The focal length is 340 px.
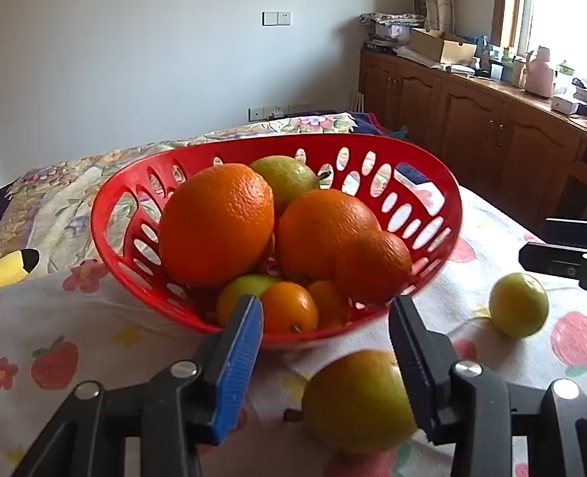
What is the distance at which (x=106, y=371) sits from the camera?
206 mm

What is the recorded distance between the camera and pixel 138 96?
5.428 ft

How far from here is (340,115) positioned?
132.8 cm

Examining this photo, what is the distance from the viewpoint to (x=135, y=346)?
22.5 cm

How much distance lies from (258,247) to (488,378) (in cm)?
17.2

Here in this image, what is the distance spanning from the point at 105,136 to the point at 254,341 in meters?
2.031

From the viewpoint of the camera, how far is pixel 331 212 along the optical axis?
227 mm

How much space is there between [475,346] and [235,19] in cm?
194.2

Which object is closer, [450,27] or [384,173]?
[384,173]

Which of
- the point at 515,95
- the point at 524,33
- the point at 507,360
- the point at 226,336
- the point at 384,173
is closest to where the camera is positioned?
the point at 226,336

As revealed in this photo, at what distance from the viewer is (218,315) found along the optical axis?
21.2cm

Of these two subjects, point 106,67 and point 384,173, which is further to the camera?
point 106,67

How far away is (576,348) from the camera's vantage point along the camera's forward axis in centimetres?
20.0

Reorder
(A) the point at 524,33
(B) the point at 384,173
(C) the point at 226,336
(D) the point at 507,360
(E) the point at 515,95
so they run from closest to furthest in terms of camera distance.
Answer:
(C) the point at 226,336
(D) the point at 507,360
(B) the point at 384,173
(E) the point at 515,95
(A) the point at 524,33

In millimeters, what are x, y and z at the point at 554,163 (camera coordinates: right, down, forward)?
(969, -269, 970)

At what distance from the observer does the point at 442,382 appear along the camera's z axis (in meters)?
0.070

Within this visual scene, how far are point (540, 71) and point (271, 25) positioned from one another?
1.458 metres

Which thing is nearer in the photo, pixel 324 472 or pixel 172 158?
pixel 324 472

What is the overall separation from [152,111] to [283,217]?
6.051 ft

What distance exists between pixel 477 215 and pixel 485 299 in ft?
0.457

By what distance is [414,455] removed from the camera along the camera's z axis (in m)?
0.161

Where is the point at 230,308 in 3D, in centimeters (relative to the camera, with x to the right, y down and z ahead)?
(-3.9, 4.3, 20.5)

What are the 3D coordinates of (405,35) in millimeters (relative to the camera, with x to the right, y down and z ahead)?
(631, -1182, 1641)
